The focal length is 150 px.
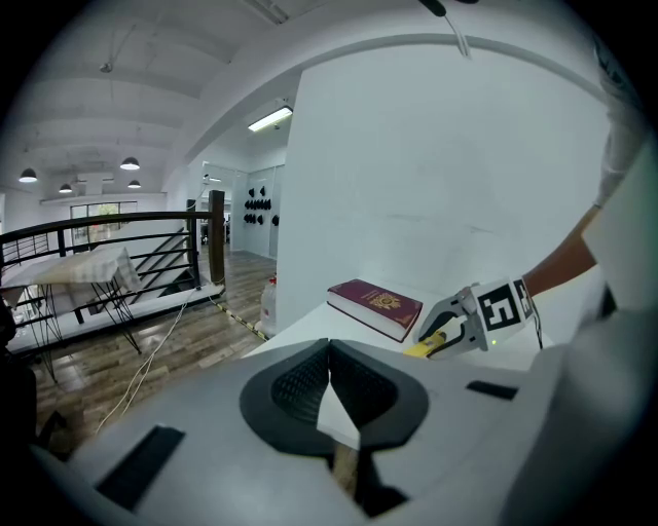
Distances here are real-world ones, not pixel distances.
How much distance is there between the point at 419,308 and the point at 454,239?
14.54 inches

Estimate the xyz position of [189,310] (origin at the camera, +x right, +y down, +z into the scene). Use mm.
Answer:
(-1543, 535, 1346)

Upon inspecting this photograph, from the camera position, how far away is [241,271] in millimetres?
2757

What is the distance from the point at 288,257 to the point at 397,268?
62.3cm

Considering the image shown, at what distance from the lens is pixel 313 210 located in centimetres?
80.1

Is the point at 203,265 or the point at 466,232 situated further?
the point at 203,265

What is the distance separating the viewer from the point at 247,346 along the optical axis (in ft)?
3.720

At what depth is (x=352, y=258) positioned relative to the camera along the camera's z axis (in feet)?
2.422

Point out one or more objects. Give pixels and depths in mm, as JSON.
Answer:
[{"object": "knife", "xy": [426, 347], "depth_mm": 245}]

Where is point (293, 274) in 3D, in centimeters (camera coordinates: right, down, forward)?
(-21.6, 7.4, 93.8)

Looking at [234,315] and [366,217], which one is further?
[234,315]

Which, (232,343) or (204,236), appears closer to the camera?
(232,343)

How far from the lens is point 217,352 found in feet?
3.237

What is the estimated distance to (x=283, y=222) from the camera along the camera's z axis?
0.915 meters

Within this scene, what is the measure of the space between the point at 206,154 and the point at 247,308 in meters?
4.103

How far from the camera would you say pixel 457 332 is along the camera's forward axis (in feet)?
1.044

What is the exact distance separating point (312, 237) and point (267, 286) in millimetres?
678

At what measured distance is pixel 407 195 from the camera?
0.573 metres
